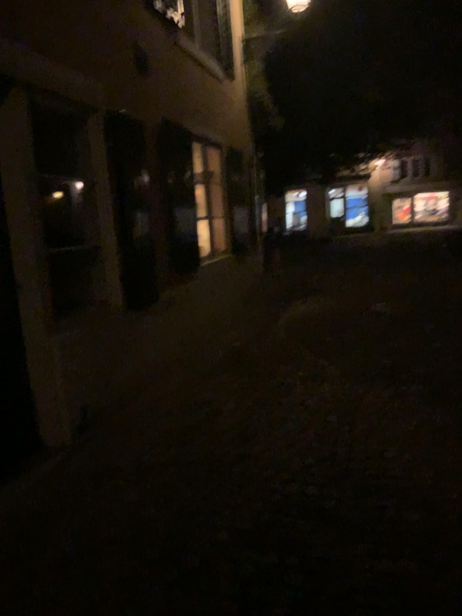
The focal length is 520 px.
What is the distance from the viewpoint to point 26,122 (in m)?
3.04

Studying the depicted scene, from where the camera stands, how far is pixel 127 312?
4113mm

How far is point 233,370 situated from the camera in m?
4.57

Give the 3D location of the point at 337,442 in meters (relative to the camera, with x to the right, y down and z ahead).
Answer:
(0.68, 0.90, 3.29)

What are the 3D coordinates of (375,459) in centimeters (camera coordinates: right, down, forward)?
(85, 93, 303)

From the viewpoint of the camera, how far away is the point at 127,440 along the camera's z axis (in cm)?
344

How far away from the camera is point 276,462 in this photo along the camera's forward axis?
3.11m

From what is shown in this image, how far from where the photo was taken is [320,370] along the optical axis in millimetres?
4434

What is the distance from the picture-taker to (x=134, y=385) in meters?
4.18

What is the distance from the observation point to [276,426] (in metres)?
3.58

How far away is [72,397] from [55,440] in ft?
0.94

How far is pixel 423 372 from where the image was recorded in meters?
4.16

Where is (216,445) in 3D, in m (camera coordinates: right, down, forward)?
(-0.09, 0.93, 3.34)

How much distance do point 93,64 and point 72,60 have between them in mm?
259

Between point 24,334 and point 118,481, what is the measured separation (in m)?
1.07
